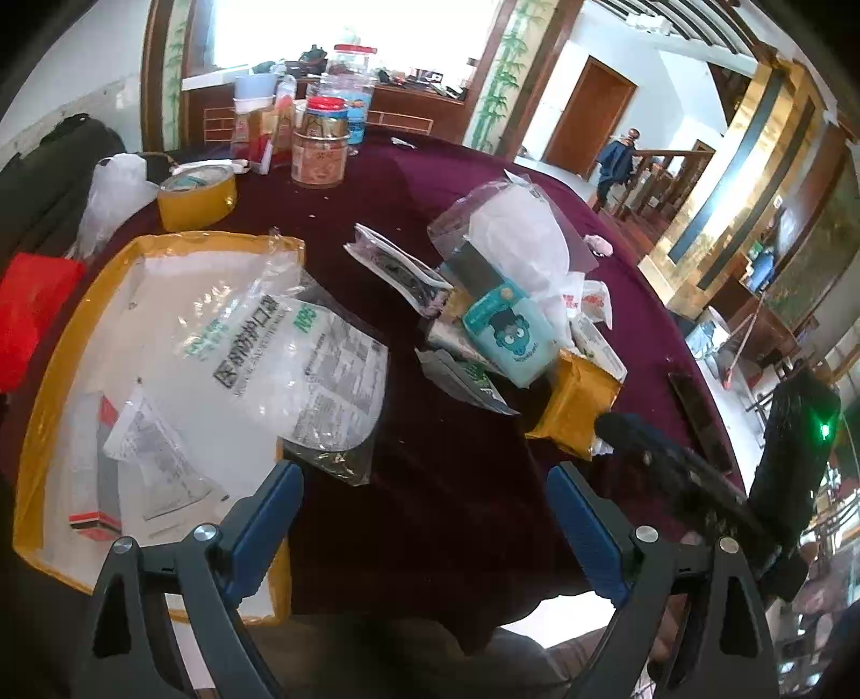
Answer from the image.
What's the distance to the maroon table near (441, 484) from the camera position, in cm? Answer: About 21.1 cm from the camera.
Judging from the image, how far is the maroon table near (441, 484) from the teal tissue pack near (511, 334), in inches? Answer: Estimated: 5.1 in.
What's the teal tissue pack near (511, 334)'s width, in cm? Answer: Best guess: 8.0 cm.
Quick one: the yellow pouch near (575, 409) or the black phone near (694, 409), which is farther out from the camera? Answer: The black phone is further away.
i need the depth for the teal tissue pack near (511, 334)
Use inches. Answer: I'd say 10.2 in.
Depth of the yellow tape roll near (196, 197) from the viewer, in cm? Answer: 27.6 cm.
